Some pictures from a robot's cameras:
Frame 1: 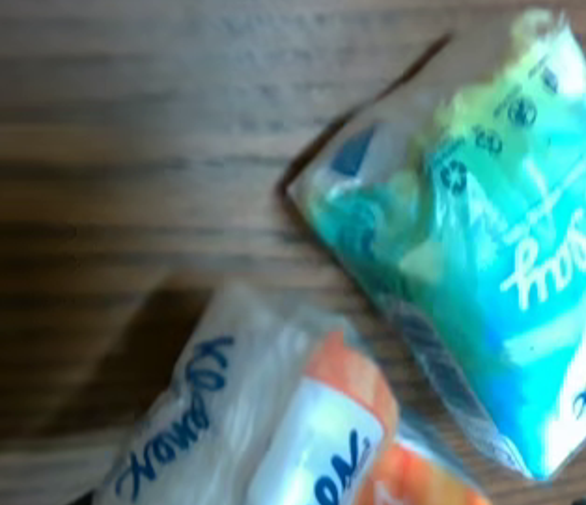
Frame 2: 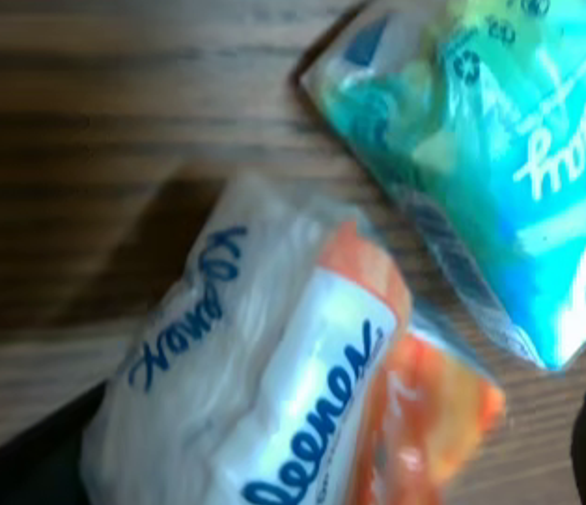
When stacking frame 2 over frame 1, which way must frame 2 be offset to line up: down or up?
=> down
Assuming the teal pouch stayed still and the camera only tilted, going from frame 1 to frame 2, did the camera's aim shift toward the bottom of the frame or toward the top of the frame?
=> toward the bottom of the frame
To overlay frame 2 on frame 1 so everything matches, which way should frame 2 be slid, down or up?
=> down
